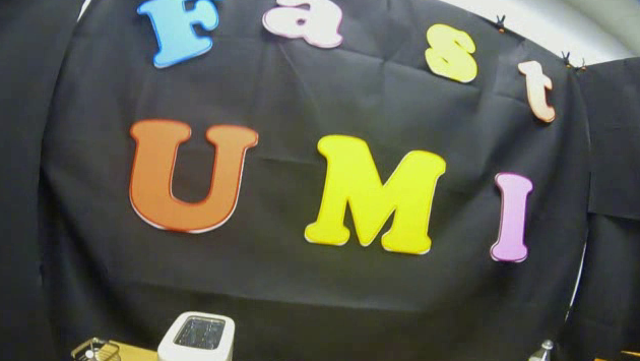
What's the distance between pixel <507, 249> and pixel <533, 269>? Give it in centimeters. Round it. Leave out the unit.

14

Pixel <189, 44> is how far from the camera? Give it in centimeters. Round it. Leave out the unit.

72

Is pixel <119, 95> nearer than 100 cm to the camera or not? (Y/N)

Y

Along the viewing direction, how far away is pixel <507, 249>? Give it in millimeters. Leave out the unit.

803

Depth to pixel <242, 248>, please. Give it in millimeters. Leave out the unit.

685

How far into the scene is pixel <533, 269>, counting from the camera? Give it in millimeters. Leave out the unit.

805

